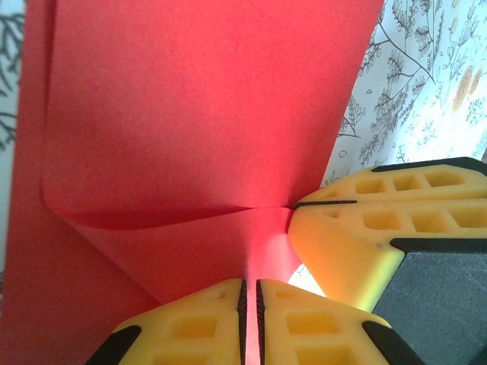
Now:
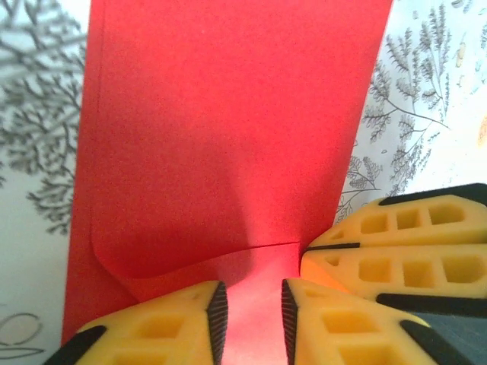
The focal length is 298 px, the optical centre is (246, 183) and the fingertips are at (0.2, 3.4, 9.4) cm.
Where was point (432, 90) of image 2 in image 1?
[426, 29]
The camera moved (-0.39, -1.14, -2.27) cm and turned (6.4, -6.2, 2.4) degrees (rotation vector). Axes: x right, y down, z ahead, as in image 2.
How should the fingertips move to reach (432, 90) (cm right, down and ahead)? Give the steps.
Match in image 1: (426, 29)
Lens distortion: small
With the camera's turn undone = (426, 29) rotated by (-6.4, 6.2, -2.4) degrees = (456, 52)
Disparity in y = 52 - 90 = -38 px
Pixels from centre = 52 - 183 = -131 px
Depth = (focal length · move down - pixels from centre · move ahead) / disparity = (298 · (-1.14) - (-131) · (-2.27)) / (-38) = (-339.72 - 297.37) / (-38) = -637.09 / (-38) = 16.8 cm
Right of the camera ≈ 10.7 cm
Down from the camera ≈ -5.3 cm
Offset = (right, down, depth) - fingertips = (10.7, -5.3, 16.8) - (0.2, 3.4, 9.4) = (10.5, -8.7, 7.4) cm
Is that point where the fingertips would close? no
